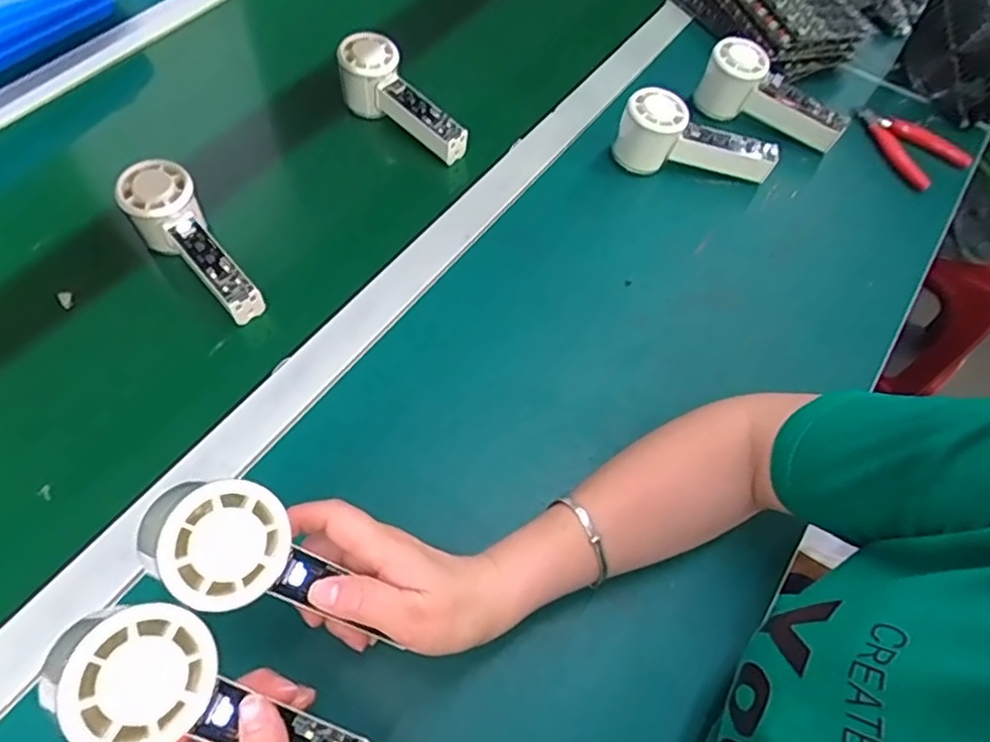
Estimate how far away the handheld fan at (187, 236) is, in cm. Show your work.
Edge pixels: (134, 163), (242, 326)
Actual size ~ 16.2 cm
Size in the image = sqrt((242 - 134)**2 + (326 - 163)**2) = 196 px
Focal length ~ 630 px
Distance from the camera = focal length * actual size / size in the image = 630 * 16.2 / 196 = 52.1 cm
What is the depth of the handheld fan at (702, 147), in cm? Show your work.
Edge pixels: (620, 120), (772, 170)
Actual size ~ 15.7 cm
Size in the image = sqrt((772 - 620)**2 + (170 - 120)**2) = 160 px
Distance from the camera = focal length * actual size / size in the image = 630 * 15.7 / 160 = 61.8 cm
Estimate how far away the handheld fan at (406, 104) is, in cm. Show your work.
Edge pixels: (343, 38), (450, 165)
Actual size ~ 16.5 cm
Size in the image = sqrt((450 - 343)**2 + (165 - 38)**2) = 166 px
Distance from the camera = focal length * actual size / size in the image = 630 * 16.5 / 166 = 62.6 cm
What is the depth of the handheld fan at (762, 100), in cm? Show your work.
Edge pixels: (705, 68), (845, 128)
Actual size ~ 15.9 cm
Size in the image = sqrt((845 - 705)**2 + (128 - 68)**2) = 152 px
Distance from the camera = focal length * actual size / size in the image = 630 * 15.9 / 152 = 65.9 cm
